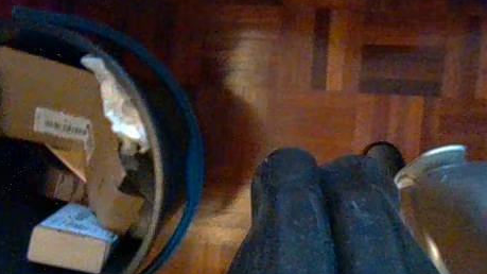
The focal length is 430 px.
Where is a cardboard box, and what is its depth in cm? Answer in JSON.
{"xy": [69, 240], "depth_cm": 48.4}
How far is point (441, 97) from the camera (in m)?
0.64
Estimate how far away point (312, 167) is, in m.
0.09
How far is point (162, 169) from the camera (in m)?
0.40
